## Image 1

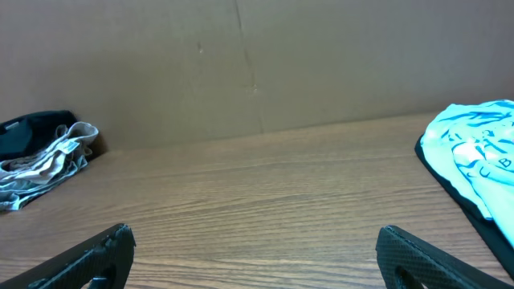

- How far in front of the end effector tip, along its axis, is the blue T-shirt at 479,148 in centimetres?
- 27.0 centimeters
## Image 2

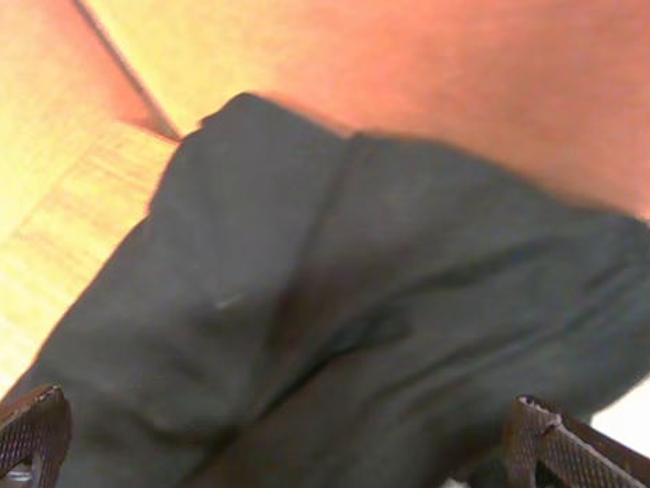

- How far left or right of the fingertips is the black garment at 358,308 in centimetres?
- right 2.3 centimeters
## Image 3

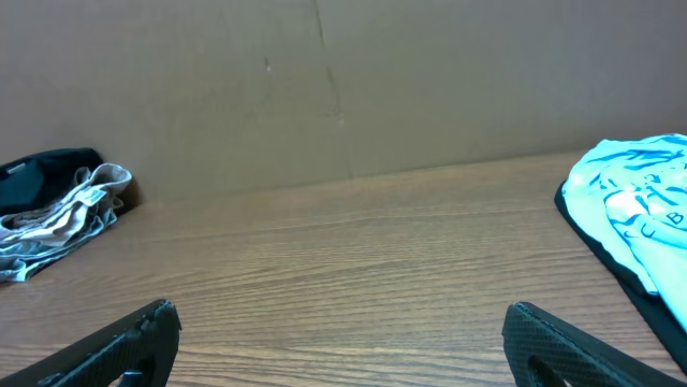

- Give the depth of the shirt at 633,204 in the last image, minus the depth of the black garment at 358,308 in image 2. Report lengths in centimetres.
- 22.3 centimeters
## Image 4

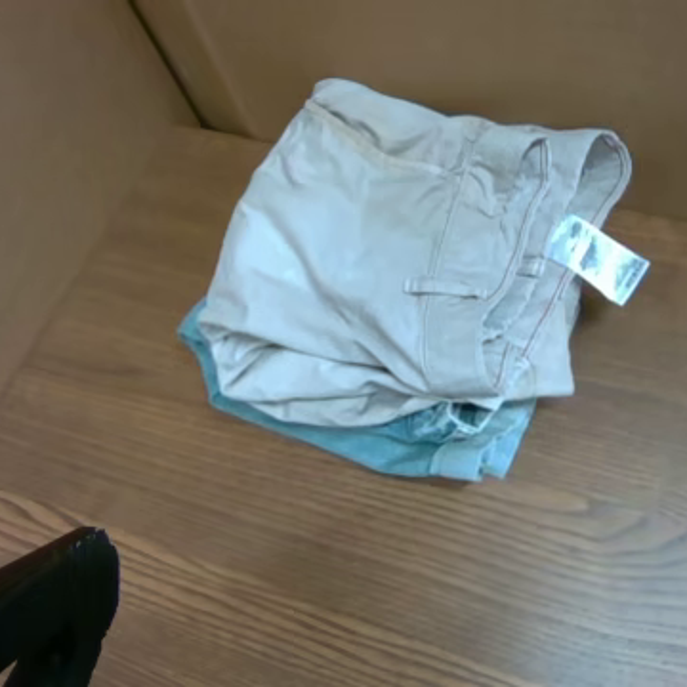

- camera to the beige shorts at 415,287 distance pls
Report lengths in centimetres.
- 41.7 centimeters
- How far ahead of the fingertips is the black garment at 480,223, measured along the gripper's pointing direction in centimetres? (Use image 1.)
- 15.1 centimeters
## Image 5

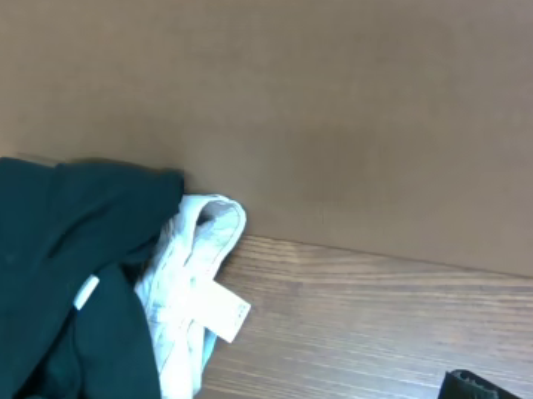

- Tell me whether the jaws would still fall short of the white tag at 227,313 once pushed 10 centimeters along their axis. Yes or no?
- yes
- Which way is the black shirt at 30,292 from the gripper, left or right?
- left
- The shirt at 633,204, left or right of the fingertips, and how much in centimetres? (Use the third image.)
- right 31.0 centimeters
